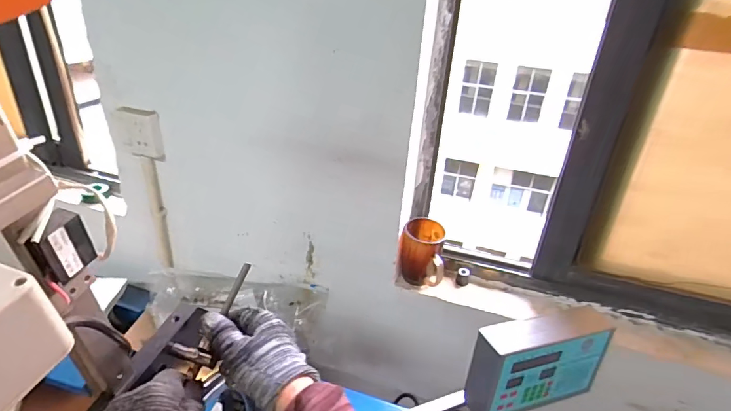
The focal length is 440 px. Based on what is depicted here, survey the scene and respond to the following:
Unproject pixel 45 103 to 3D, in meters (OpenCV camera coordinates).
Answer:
(-0.805, -0.256, 1.102)

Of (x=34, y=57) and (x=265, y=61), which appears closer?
(x=265, y=61)

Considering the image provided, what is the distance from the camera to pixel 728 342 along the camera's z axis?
2.473 ft

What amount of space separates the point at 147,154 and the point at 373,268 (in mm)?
529

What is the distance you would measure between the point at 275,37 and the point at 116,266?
0.65 meters

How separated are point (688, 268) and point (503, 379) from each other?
380mm

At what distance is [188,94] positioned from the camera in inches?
34.71

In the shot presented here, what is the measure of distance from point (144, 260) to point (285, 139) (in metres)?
0.45

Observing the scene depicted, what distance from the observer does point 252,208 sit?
0.96 meters

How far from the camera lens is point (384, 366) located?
98.9 centimetres

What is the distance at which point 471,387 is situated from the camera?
2.302ft

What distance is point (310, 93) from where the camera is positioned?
2.963 feet

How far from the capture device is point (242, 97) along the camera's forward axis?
2.960ft

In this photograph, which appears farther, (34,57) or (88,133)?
(88,133)

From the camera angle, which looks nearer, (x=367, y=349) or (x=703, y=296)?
(x=703, y=296)

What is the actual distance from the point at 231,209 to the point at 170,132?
0.20m

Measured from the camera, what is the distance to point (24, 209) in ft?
0.80

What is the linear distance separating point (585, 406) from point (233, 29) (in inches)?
43.05

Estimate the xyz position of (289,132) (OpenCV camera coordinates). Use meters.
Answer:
(-0.160, -0.155, 0.928)

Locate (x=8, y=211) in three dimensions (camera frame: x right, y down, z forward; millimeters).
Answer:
(-194, 3, 238)

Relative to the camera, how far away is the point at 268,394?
0.35 metres

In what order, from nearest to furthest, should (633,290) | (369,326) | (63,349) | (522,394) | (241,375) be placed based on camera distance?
1. (63,349)
2. (241,375)
3. (522,394)
4. (633,290)
5. (369,326)

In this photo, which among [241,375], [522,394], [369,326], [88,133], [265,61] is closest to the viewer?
[241,375]
